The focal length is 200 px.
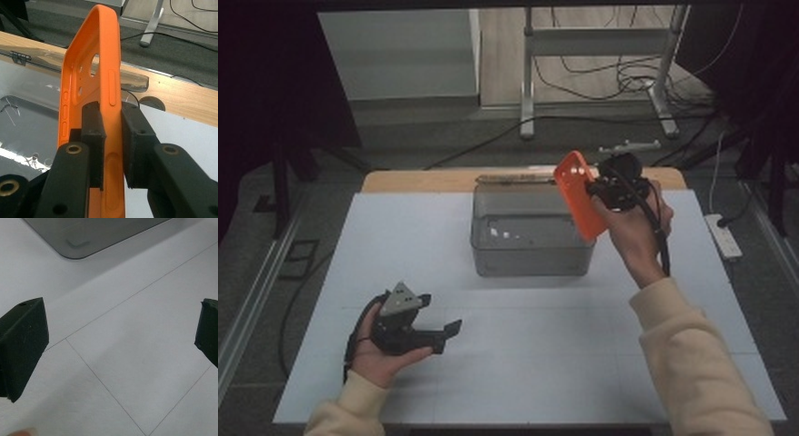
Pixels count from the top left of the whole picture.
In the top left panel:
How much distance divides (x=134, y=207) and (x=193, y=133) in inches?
5.78

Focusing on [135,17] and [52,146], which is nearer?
[52,146]

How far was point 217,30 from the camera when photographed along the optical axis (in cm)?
165.2

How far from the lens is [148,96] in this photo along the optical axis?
0.379m

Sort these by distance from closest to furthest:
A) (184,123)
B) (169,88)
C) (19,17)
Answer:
(184,123) → (169,88) → (19,17)

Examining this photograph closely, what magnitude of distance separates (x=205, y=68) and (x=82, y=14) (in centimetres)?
107.6

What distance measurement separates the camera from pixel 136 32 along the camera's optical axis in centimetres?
157.1

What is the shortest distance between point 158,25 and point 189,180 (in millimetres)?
1763

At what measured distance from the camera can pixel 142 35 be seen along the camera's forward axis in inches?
60.77

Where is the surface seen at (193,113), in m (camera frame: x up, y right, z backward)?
(-0.009, 0.150, -0.368)

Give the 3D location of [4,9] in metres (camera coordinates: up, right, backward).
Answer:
(0.674, -0.703, -1.266)

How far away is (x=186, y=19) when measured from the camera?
170.4cm

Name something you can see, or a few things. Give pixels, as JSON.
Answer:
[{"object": "orange phone case", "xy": [94, 67]}]

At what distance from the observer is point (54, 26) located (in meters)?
1.579

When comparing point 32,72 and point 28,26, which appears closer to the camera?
point 32,72

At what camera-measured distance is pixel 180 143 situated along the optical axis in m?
0.308

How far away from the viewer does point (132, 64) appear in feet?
4.483

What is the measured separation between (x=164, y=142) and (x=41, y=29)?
1.556m
